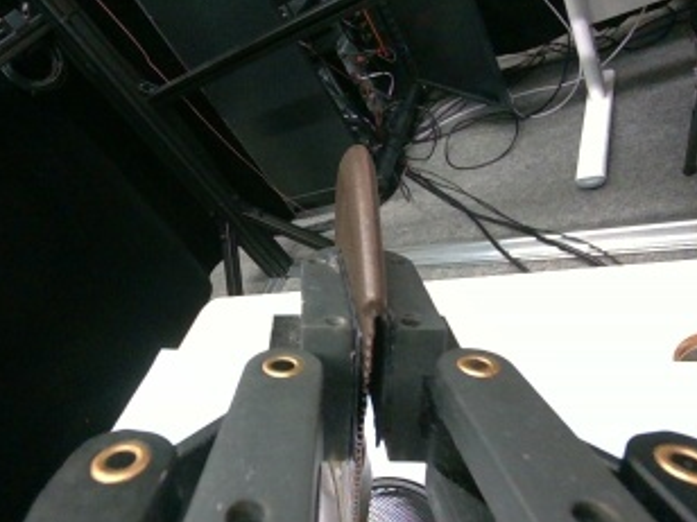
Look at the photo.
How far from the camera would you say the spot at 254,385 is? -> 6.7 cm
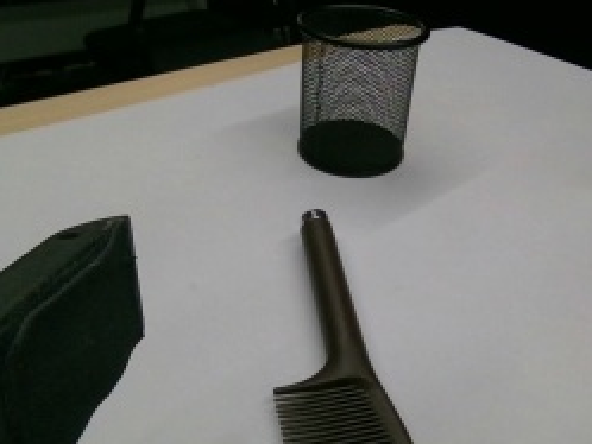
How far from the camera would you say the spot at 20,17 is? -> 151.5 cm
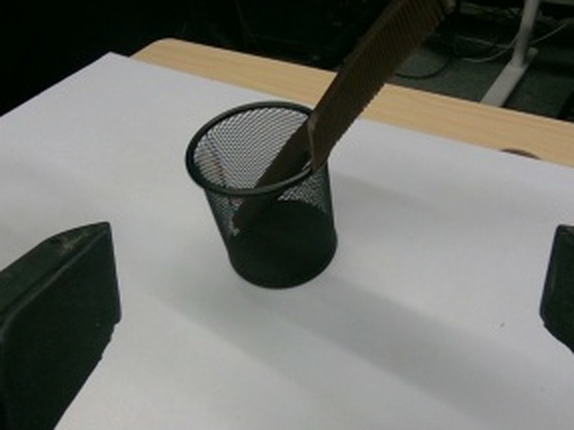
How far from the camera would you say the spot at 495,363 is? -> 25.1 cm
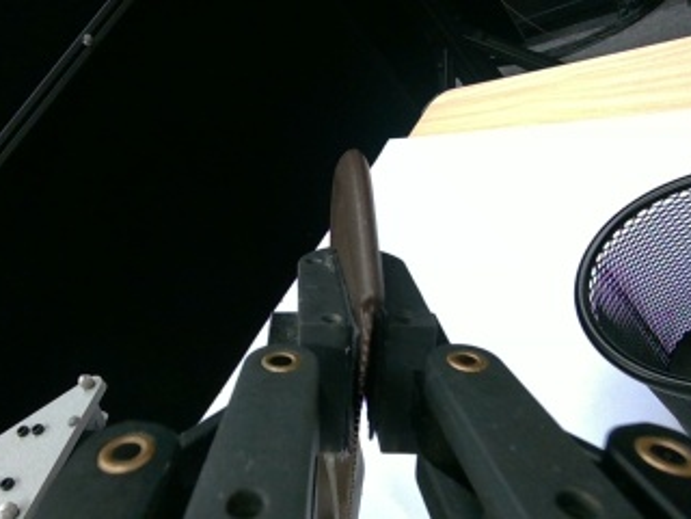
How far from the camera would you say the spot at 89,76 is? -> 97.5 cm
